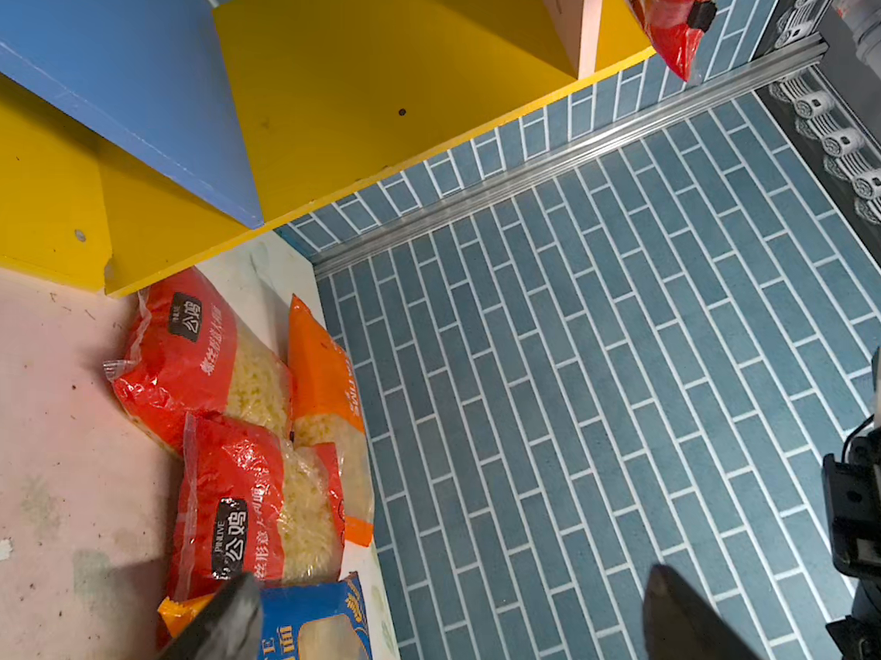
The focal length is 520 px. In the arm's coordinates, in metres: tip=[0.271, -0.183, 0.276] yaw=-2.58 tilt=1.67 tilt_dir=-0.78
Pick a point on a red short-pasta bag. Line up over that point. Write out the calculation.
Red short-pasta bag: pixel (197, 364)
Where the gripper would land: left of the picture
Error right in the picture ≈ -0.007 m (as if seen from straight overhead; perspective puts the point's pixel right of the landing spot)
Error up in the picture ≈ 0.326 m
Picture right, in the arm's axes = (cos(yaw), sin(yaw)) = (cos(-2.58), sin(-2.58)) = (-0.846, -0.533)
Picture up, in the arm's axes = (-sin(yaw), cos(yaw)) = (0.533, -0.846)
Move = error right × picture right + error up × picture up = -0.007 × (-0.846, -0.533) + 0.326 × (0.533, -0.846) = (0.180, -0.272) m
New position = tip + move = (0.271, -0.183) + (0.180, -0.272) = (0.451, -0.455) m
Distance to move = √(0.180² + (-0.272)²) = 0.326 m
Already lined up (within 0.02 m)? 0.326 ≥ 0.02, so no
